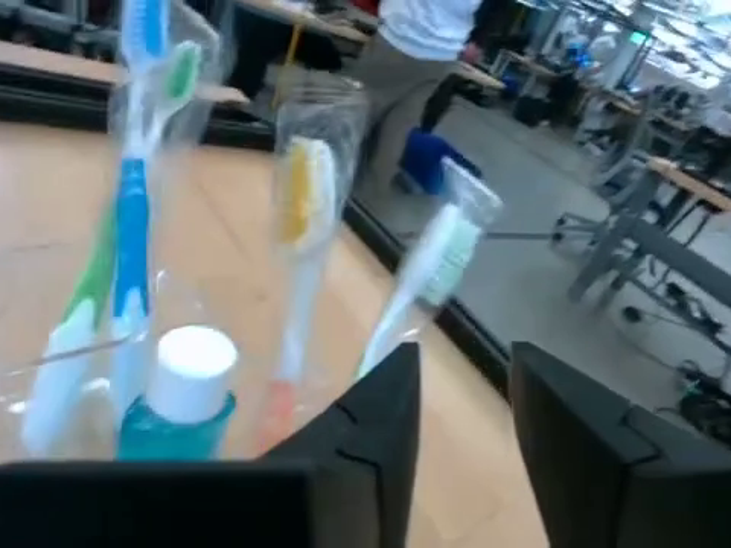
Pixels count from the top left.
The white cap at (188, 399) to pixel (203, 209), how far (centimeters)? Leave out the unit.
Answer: 28.1
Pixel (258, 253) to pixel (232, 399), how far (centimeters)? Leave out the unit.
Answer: 23.3
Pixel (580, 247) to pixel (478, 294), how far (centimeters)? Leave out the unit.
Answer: 147.4
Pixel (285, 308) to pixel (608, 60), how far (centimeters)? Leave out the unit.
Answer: 545.2
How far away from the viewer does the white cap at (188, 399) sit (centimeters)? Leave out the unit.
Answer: 15.0
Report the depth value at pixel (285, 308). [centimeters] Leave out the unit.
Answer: 33.9
